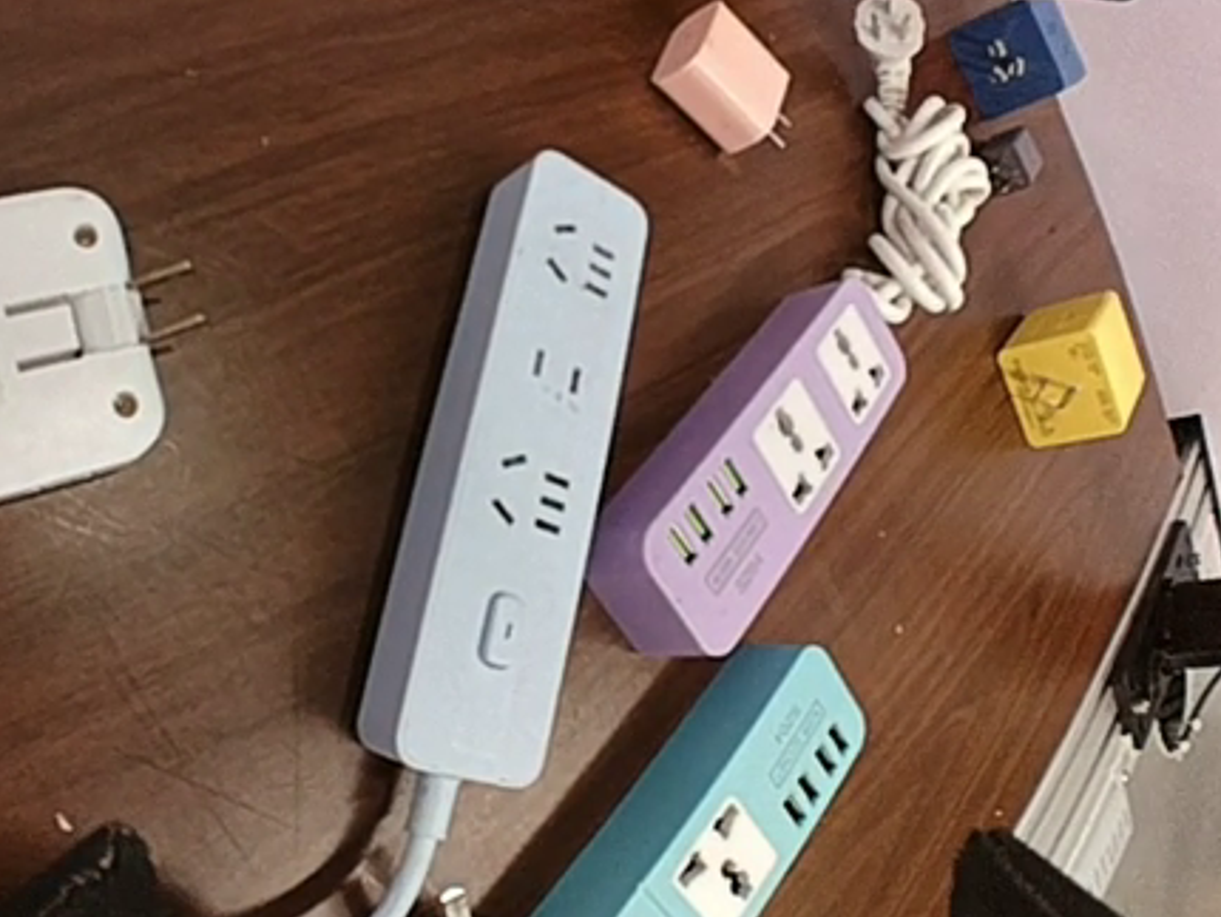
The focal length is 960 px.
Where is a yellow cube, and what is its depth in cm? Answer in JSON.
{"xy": [1071, 364], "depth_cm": 44.1}
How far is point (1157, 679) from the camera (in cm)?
53.4
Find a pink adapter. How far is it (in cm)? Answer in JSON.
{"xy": [725, 72], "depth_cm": 33.0}
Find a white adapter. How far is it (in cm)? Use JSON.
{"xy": [26, 342], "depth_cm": 18.7}
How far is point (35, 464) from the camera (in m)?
0.18
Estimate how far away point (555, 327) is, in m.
0.26
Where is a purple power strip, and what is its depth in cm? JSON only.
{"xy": [748, 472], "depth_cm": 29.1}
